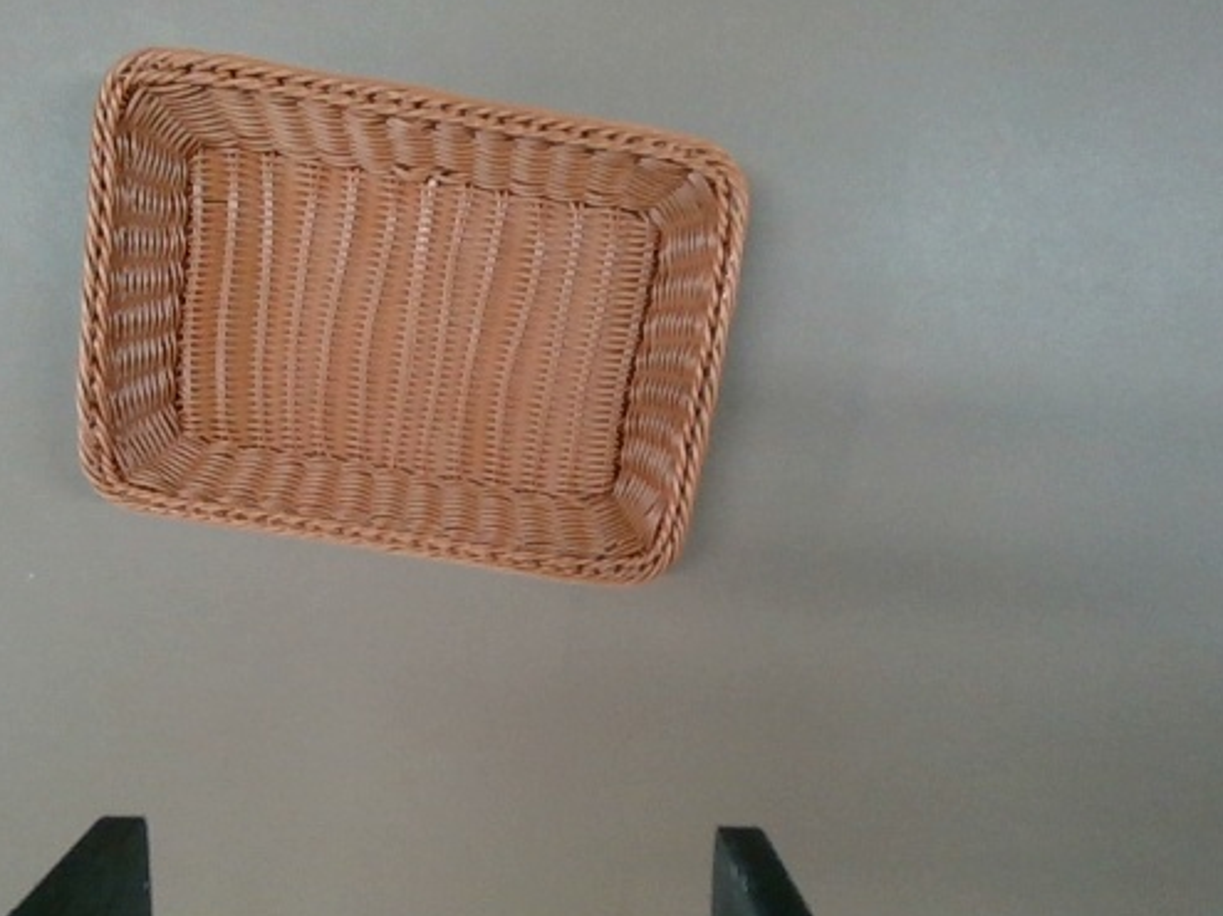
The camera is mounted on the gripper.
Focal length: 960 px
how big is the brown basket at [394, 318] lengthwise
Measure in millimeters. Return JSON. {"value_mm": 342}
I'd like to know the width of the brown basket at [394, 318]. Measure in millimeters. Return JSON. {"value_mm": 242}
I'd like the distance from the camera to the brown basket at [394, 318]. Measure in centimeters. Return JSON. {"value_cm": 57.3}
